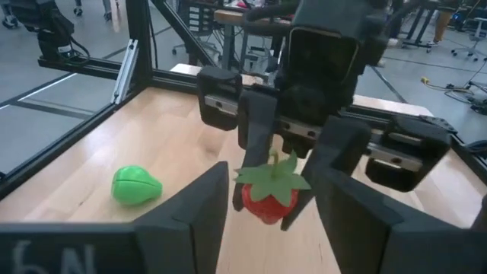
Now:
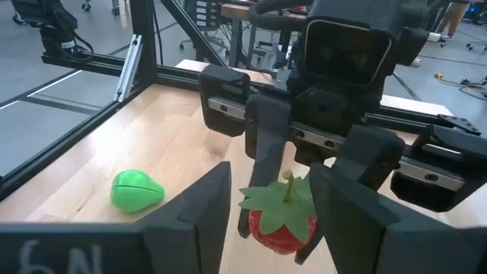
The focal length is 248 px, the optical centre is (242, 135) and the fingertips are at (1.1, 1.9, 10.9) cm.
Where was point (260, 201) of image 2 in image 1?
[251, 177]
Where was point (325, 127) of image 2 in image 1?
[307, 120]
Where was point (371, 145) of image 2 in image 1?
[344, 133]
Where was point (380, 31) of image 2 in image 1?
[348, 37]
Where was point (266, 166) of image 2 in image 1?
[256, 151]
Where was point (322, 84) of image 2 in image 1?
[304, 82]
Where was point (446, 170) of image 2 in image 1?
[408, 154]
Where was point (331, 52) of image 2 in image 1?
[311, 55]
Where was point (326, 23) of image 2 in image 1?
[305, 31]
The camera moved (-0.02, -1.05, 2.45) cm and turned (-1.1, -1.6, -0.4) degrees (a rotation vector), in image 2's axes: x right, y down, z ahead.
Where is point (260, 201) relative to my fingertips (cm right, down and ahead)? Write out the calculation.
In image 1: (251, 177)
Lens distortion: small
Without the rotation = (251, 177) rotated by (1.1, 1.6, 0.4) degrees = (258, 172)
Shift in y = 172 − 201 = -29 px
Pixels from centre = 172 − 135 = 37 px
Depth = (focal length × move down − pixels from centre × move ahead) / shift = (248 × (-1.05) − 37 × 2.45) / (-29) = (-260.4 − 90.65) / (-29) = -351.05 / (-29) = 12.1 cm
Right of the camera = (x − centre x) × depth / focal length = (260 − 242) × 12.1 / 248 = 0.9 cm
Down from the camera = (y − centre y) × depth / focal length = (201 − 135) × 12.1 / 248 = 3.2 cm
Offset = (right, down, depth) − fingertips = (0.9, 3.2, 12.1) − (1.1, 1.9, 10.9) = (-0.2, 1.3, 1.2) cm
Would closing now pinch that exact spot? maybe
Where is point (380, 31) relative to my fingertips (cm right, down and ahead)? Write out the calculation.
In image 1: (348, 37)
Lens distortion: small
Without the rotation = (348, 37) rotated by (1.1, 1.6, 0.4) degrees = (358, 31)
Shift in x = 358 − 380 = -22 px
Pixels from centre = 358 − 242 = 116 px
Depth = (focal length × move right − pixels from centre × move ahead) / shift = (248 × (-0.02) − 116 × 2.45) / (-22) = (-4.96 − 284.2) / (-22) = -289.16 / (-22) = 13.1 cm
Right of the camera ≈ 7.4 cm
Down from the camera ≈ -5.6 cm
Offset = (right, down, depth) − fingertips = (7.4, -5.6, 13.1) − (1.1, 1.9, 10.9) = (6.3, -7.5, 2.2) cm
Would closing now pinch that exact spot? no
